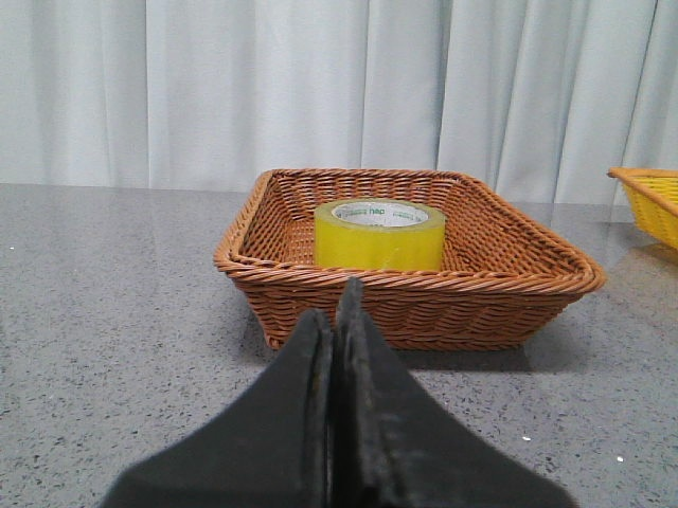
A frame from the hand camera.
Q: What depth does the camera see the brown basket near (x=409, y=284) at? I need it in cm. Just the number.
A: 29.4
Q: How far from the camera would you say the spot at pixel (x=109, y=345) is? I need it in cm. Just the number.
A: 34.1
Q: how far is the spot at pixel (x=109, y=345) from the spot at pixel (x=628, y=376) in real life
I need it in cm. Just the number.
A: 33.3
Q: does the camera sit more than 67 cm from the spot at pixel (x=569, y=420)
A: no
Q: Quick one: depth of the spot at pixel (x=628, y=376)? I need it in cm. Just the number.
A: 33.1
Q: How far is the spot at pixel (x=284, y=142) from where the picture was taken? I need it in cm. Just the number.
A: 77.3
